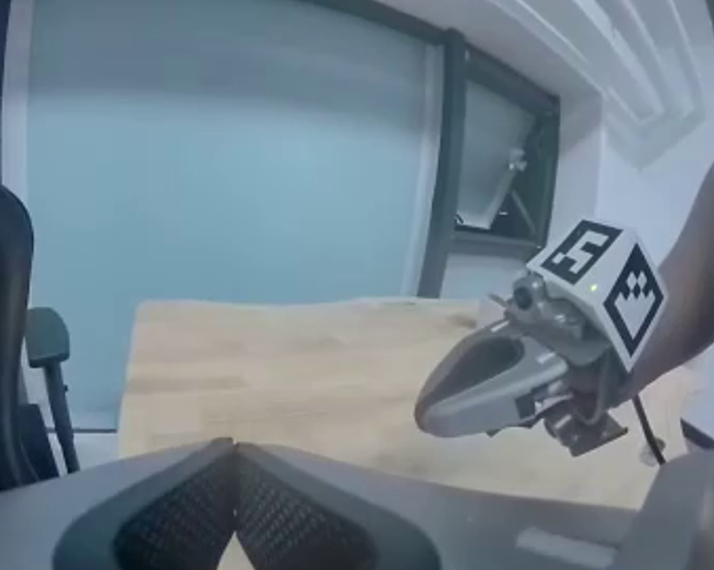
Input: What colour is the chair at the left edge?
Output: Black or dark grey
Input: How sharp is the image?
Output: It is somewhat soft and hazy, with little fine detail.
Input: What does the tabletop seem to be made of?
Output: Light wood
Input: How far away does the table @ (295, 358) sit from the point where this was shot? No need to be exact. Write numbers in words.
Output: fifty-two centimetres
